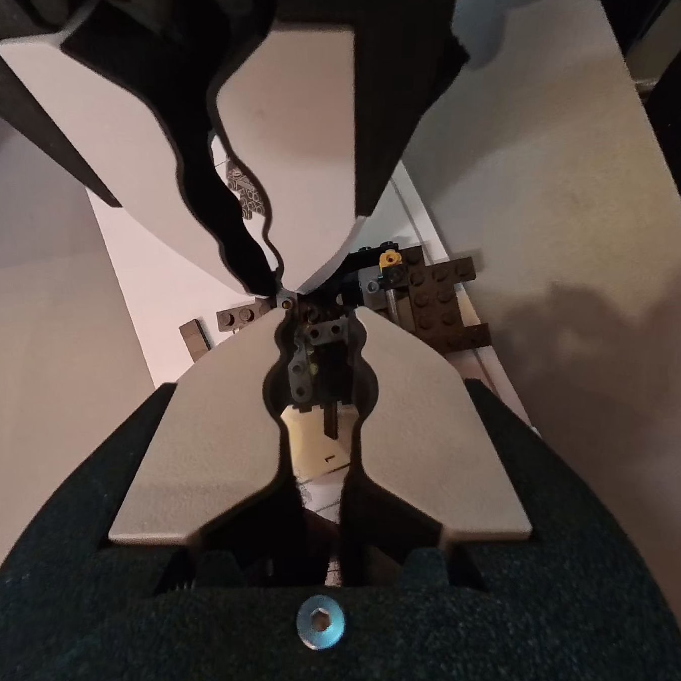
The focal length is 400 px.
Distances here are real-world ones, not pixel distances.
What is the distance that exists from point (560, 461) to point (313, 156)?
7.6 centimetres

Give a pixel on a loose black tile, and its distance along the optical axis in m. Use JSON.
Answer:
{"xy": [195, 335], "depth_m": 0.161}

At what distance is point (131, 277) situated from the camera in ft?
0.56

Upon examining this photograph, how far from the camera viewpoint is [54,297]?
174 mm

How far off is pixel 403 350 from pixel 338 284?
57 millimetres

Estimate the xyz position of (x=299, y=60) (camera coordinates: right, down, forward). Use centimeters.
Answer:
(-0.7, -4.6, 6.6)

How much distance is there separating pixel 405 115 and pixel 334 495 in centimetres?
12.6

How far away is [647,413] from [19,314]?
0.26m

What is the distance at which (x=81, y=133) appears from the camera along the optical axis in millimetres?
83

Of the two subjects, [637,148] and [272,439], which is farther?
[637,148]

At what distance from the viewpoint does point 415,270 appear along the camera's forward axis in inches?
5.89

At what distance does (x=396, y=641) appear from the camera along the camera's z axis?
0.159ft

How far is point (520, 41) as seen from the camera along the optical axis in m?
0.17

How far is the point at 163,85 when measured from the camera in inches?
3.02

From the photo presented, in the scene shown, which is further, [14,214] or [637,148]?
[14,214]

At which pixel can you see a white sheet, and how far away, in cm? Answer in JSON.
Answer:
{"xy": [143, 260], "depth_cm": 17.1}

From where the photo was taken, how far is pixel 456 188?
6.34 inches

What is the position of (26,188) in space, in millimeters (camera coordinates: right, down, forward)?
(-148, -71, 182)

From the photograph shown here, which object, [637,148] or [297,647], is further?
[637,148]

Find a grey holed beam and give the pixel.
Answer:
(302, 367)
